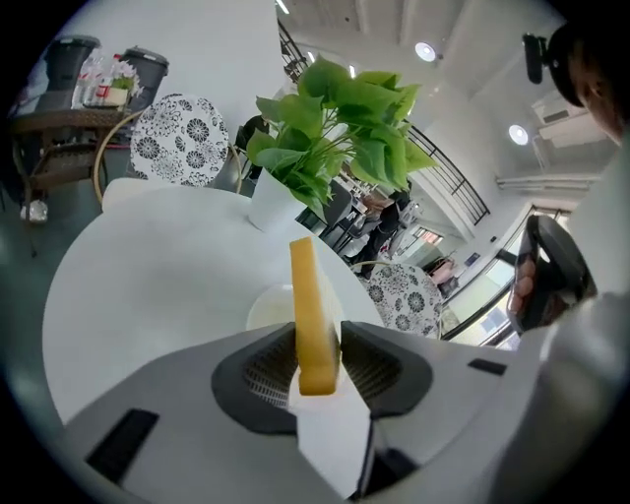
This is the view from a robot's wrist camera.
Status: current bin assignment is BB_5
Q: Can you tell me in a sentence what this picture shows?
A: A gripper holds a yellow, slab-shaped item above a round white table with a potted plant on it.
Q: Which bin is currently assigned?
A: The currently assigned bin is BB_5.
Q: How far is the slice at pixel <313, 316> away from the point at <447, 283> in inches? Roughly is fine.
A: I get 158 inches.
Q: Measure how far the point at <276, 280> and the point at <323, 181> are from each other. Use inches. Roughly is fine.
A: Looks like 6 inches.
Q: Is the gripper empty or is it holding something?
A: It is holding something between its jaws.
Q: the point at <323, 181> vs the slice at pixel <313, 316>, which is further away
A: That's the point at <323, 181>.
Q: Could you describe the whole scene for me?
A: This is a wide fisheye view of a bright indoor space with a high white ceiling, round lights and a railing higher up. A round white table stands in front, with a leafy green plant in a white pot and chairs with black-and-white floral patterns around it. A gripper reaches in from the bottom with a yellow piece in its jaws, and part of a person shows at the right.
